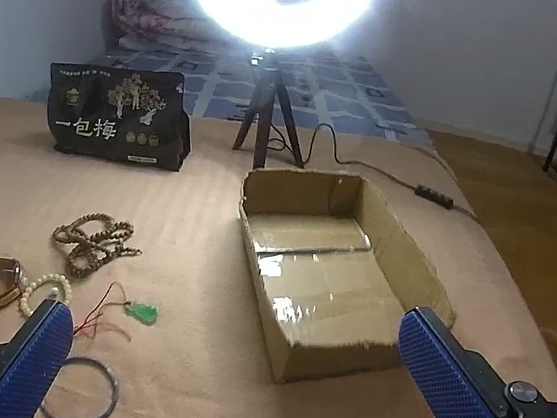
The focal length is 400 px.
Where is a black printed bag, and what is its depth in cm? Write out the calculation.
Location: (120, 124)
Endpoints: (115, 162), (123, 68)
Size in the image = √((123 - 115)² + (162 - 68)²) = 94 px
Real size ≈ 14.9 cm
Distance = focal length · real size / size in the image = 400 · 14.9 / 94 = 63.4 cm
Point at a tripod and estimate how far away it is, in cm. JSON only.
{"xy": [265, 104], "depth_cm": 57.3}
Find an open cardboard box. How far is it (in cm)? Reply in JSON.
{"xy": [326, 269], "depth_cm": 43.7}
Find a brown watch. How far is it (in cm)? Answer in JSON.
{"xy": [0, 283], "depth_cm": 37.2}
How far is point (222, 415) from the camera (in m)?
0.284
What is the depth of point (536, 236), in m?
1.124
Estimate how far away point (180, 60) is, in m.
1.230
